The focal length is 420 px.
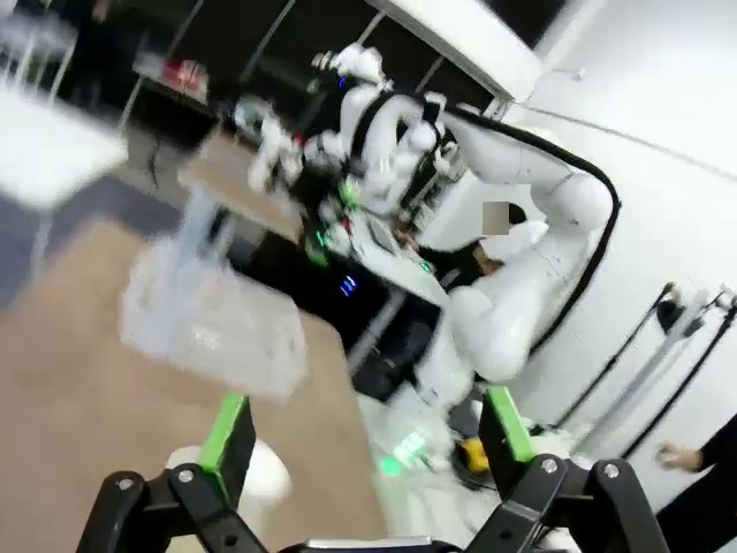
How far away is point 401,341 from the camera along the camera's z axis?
266.6 centimetres

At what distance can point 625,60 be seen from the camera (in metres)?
3.13

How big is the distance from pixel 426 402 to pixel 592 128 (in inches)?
142.35

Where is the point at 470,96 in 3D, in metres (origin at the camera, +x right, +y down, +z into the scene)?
(1.312, -2.386, 4.827)

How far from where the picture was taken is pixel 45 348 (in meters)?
0.42

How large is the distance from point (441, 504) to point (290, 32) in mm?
4654

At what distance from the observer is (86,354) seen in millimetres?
468

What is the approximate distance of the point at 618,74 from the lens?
3192mm

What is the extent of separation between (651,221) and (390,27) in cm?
350.3

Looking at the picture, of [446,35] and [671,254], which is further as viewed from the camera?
[446,35]

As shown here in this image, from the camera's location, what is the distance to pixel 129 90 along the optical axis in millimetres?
3655

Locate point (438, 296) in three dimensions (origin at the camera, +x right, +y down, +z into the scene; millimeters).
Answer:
(371, 66, 2160)

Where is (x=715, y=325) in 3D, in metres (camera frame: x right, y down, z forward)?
(2.087, 0.248, 1.858)

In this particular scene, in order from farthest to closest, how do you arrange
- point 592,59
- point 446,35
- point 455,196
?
point 455,196 → point 446,35 → point 592,59

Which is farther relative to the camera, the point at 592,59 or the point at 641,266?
the point at 592,59

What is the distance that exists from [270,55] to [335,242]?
3.27m

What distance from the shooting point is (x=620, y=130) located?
302.5 cm

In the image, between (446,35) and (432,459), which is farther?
(446,35)

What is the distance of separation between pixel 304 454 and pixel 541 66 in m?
5.35

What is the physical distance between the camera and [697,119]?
231.3 centimetres

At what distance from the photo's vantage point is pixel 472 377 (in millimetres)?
867

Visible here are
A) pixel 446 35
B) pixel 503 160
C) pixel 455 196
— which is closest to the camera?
pixel 503 160

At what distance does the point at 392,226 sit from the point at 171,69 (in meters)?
2.86
